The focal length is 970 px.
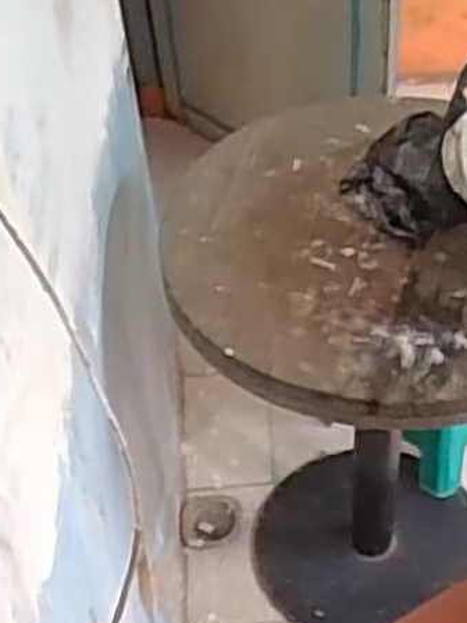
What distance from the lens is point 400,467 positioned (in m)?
1.892

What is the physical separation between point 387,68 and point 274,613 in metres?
1.204

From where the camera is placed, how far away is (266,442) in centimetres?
195.6

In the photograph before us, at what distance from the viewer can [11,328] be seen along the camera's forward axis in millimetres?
801

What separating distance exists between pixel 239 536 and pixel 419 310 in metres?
0.852

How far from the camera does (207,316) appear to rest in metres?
1.163

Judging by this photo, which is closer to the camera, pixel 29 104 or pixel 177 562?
pixel 29 104

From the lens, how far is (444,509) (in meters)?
1.828

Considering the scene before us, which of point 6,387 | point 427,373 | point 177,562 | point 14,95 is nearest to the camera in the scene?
point 6,387

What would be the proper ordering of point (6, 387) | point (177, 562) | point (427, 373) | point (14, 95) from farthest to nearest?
point (177, 562)
point (427, 373)
point (14, 95)
point (6, 387)

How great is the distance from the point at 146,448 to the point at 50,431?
73.1 cm

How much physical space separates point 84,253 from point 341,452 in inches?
38.53

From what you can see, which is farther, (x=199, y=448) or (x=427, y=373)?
(x=199, y=448)

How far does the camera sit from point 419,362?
109.1 cm

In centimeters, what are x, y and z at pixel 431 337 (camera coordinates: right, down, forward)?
(22.9, 3.0, 111.0)

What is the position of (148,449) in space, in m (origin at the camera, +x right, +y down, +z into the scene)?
(-0.143, 0.233, 1.630)

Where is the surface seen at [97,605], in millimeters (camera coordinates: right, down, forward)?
(-143, 310, 1015)

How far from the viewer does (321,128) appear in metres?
1.421

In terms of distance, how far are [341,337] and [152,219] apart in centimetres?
66.7

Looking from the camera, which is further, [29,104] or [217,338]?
[217,338]

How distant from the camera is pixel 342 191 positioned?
1313 mm

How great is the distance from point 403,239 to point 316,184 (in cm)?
17.6

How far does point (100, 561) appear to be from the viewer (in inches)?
41.07
